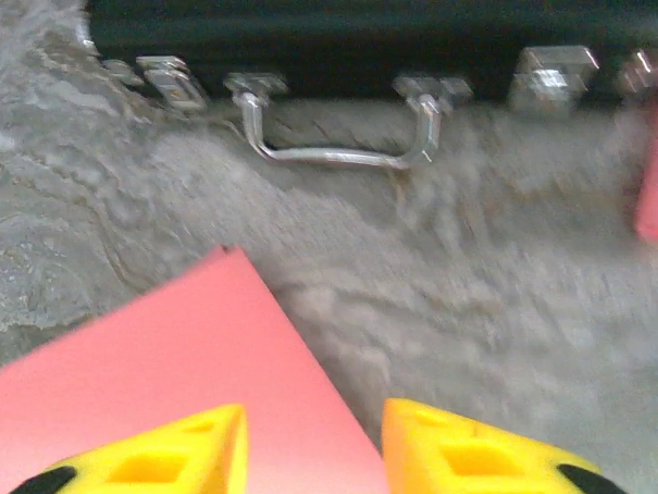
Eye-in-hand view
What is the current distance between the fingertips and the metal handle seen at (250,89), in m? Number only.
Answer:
0.191
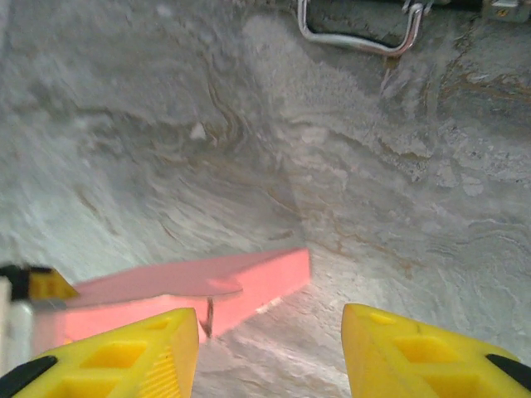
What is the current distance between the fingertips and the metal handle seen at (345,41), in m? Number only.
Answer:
0.247
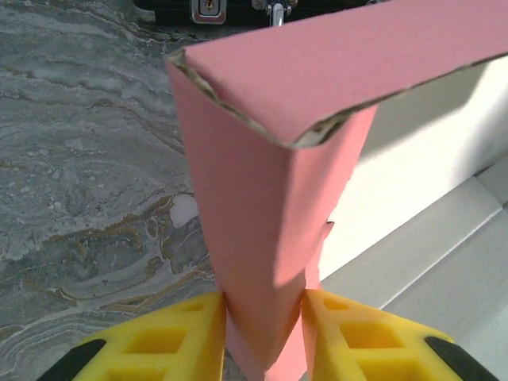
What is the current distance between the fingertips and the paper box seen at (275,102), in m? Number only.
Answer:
0.066
